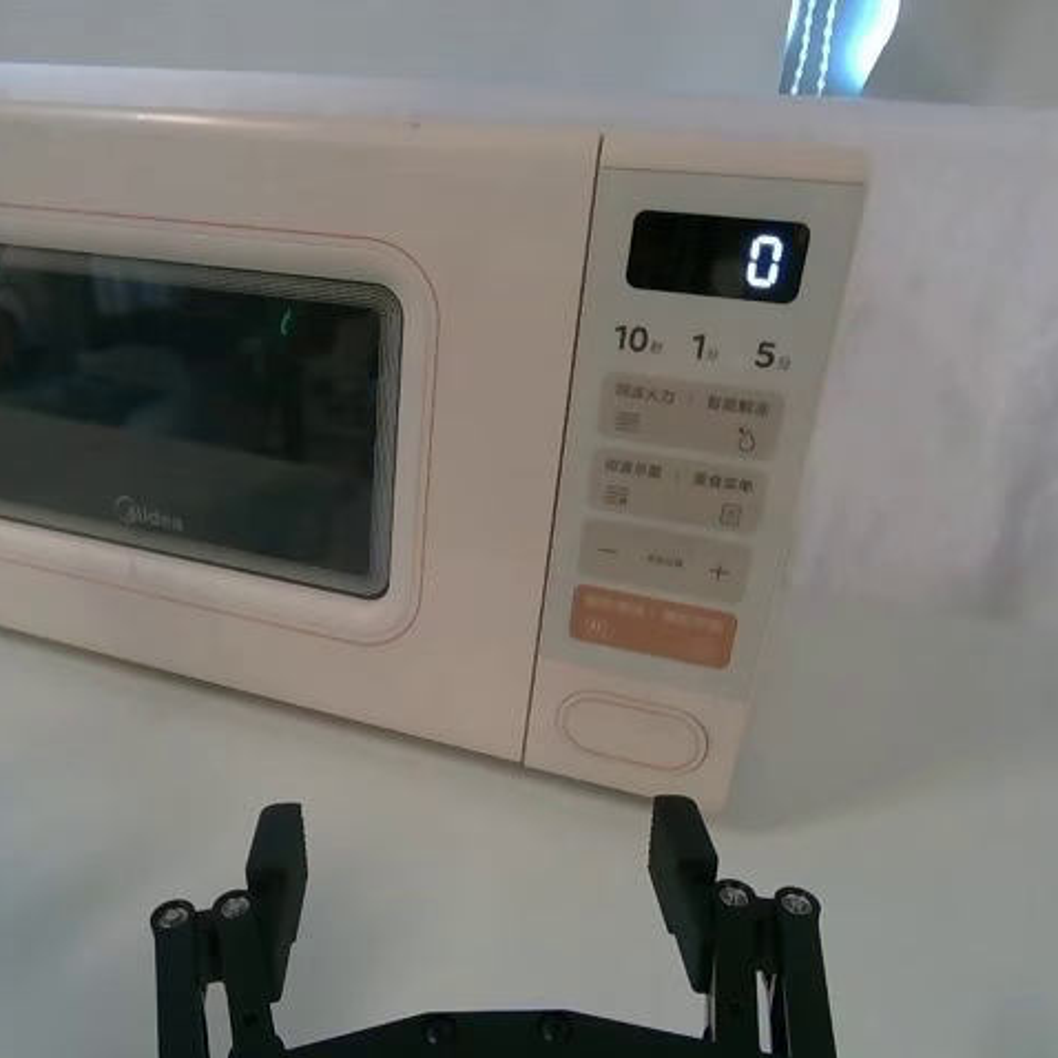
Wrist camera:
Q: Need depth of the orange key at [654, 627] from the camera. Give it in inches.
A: 12.5 inches.
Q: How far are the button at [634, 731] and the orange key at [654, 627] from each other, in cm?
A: 4.5 centimetres.
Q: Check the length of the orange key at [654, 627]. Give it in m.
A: 0.058 metres.
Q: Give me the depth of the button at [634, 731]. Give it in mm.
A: 334 millimetres.
